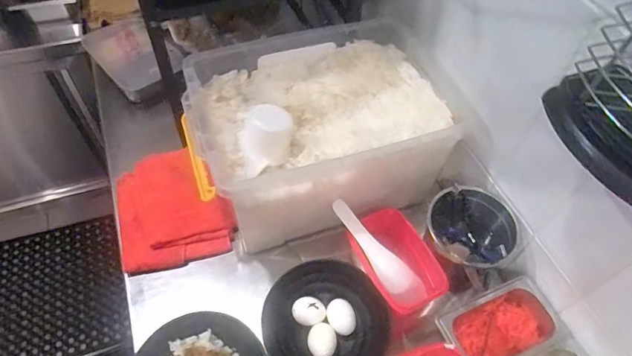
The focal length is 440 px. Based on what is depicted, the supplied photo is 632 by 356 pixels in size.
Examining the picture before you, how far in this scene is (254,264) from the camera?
759 mm

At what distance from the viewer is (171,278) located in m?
0.74

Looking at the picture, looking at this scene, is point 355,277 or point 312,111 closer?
point 355,277

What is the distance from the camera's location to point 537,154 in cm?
61.4

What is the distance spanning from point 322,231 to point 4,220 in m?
1.44

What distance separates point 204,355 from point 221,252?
0.20m

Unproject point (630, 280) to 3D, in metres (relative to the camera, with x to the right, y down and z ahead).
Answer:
(0.380, 0.123, 0.530)

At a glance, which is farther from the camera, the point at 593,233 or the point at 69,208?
the point at 69,208

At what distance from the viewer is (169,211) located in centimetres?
78.5

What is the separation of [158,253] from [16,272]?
1186 millimetres

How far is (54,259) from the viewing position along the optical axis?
1.60 m

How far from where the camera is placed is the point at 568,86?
431 mm

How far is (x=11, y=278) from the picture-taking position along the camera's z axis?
1.57 metres

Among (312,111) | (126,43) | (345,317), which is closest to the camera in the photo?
(345,317)

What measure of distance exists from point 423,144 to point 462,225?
6.94 inches

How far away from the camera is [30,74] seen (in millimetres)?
1143

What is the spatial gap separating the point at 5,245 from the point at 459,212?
5.434ft

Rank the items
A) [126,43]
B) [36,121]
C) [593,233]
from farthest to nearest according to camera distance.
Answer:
[36,121]
[126,43]
[593,233]

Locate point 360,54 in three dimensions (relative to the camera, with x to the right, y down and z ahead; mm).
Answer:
(81, -224, 800)

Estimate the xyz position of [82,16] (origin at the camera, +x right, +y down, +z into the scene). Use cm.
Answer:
(-58.2, -40.0, 109.3)

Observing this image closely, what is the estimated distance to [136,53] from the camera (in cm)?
102.9

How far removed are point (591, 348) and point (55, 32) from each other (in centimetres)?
130.2

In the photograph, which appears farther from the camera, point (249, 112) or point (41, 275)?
point (41, 275)
